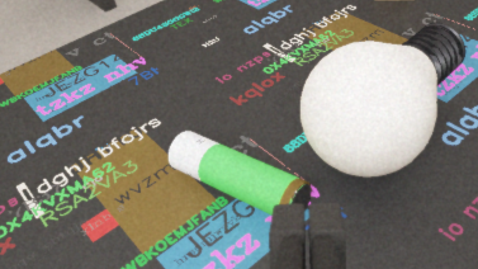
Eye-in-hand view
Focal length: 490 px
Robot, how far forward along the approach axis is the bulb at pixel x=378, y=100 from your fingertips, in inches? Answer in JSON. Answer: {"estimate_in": 1.7}
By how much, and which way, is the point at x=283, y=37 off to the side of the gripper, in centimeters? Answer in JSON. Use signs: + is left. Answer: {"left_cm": 1.4}
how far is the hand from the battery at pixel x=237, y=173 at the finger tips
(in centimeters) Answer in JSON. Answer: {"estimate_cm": 6.7}
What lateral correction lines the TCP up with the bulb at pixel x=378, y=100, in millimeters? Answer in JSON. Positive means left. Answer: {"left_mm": -26}
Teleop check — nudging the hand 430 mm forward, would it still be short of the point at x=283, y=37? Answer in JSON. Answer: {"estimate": false}
